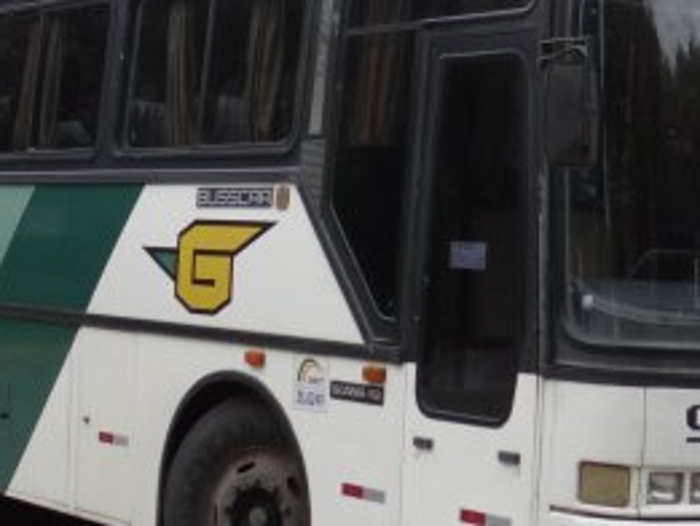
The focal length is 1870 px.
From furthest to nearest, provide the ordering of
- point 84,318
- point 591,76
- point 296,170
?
point 84,318, point 296,170, point 591,76

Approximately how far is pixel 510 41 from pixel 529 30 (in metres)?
0.11

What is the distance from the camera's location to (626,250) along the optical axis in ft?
21.9

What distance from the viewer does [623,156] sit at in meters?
6.71

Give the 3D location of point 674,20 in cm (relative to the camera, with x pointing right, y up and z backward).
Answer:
(120, 90, -690)

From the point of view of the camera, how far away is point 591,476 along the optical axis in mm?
6505

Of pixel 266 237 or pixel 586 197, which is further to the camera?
pixel 266 237

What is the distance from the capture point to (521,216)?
6833 millimetres

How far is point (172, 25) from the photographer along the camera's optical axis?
905cm

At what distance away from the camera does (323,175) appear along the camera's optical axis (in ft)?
25.7

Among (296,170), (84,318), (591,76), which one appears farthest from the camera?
(84,318)

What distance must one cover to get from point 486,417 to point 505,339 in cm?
30

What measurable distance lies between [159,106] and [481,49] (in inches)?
93.5

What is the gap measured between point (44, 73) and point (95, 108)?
647 mm

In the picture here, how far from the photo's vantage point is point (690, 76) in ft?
22.5

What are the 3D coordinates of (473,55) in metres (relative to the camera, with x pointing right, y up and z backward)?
(0.47, 0.80, -7.18)

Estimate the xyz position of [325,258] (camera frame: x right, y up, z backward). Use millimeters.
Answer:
(-100, 17, -7766)

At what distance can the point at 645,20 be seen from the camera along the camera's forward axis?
22.5 feet

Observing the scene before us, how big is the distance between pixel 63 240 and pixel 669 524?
165 inches

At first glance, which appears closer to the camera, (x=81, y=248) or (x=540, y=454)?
(x=540, y=454)

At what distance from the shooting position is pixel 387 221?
7.50 meters

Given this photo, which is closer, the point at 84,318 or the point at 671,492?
the point at 671,492

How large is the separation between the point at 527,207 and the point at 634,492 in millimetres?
1098
